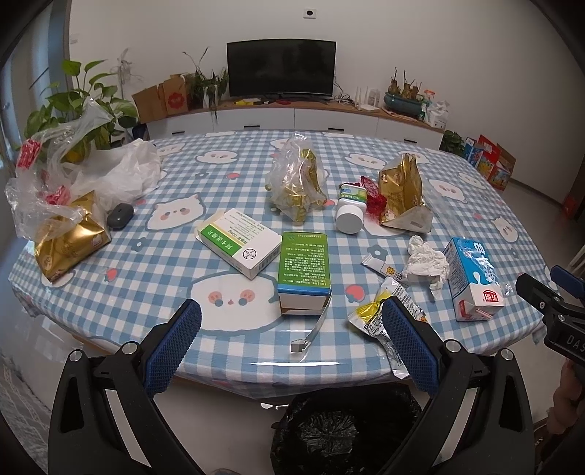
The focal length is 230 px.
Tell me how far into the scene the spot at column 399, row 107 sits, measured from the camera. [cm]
127.4 centimeters
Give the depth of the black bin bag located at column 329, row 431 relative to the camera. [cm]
42.4 centimeters
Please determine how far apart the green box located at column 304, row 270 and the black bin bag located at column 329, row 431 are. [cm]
53.3 centimeters
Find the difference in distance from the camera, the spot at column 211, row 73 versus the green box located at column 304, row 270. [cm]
105.6 centimeters
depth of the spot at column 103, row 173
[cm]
34.2 centimeters
